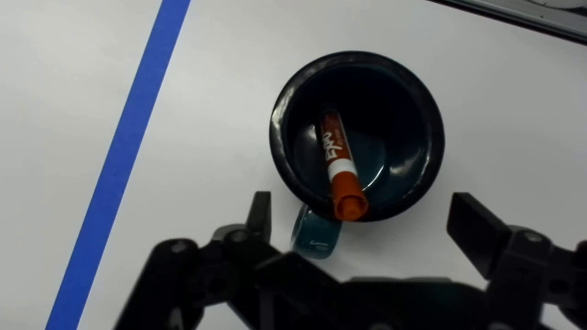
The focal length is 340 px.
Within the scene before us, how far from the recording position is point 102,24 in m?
0.293

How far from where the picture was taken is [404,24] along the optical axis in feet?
0.991

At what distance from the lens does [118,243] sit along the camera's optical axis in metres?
0.274

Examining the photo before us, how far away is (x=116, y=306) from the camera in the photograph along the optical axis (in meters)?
0.269

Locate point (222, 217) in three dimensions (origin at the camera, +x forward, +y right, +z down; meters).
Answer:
(0.279, -0.060, 0.043)

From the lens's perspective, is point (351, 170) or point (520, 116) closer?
point (351, 170)

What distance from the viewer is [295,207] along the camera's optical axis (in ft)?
0.923

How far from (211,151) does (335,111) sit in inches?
4.31

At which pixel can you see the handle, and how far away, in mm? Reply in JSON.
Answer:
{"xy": [317, 239], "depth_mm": 205}

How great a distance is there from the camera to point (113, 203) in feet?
0.910

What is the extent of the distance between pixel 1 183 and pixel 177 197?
144 mm

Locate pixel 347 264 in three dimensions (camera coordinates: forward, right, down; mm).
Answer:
(278, 43, 81)

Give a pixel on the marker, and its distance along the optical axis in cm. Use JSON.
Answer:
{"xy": [338, 146], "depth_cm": 21.2}

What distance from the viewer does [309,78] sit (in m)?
0.200

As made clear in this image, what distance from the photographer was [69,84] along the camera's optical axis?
286 millimetres

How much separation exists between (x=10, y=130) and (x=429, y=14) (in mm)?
375

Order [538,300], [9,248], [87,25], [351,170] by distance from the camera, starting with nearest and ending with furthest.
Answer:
[538,300]
[351,170]
[9,248]
[87,25]

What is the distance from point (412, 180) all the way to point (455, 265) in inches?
4.94
